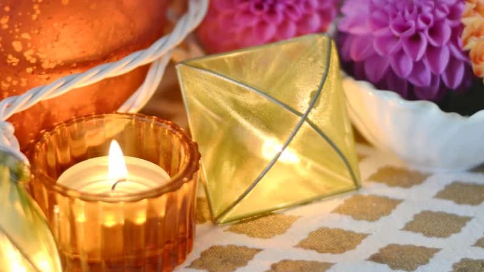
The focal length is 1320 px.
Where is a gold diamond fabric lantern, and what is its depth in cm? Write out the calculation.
Pixel: (271, 126)
Edge pixels: (260, 46), (280, 208)
Size in the image = √((280 - 260)² + (208 - 46)²) = 163 px
Actual size ≈ 5.8 cm
Distance = focal length × actual size / size in the image = 1320 × 5.8 / 163 = 47.0 cm
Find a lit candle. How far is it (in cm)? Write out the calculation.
Pixel: (114, 174)
Edge pixels: (58, 179), (166, 173)
Size in the image = √((166 - 58)² + (179 - 173)²) = 108 px
Actual size ≈ 3.8 cm
Distance = focal length × actual size / size in the image = 1320 × 3.8 / 108 = 46.4 cm
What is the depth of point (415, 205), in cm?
48.4
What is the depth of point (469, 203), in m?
0.484
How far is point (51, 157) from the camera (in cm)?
45.9
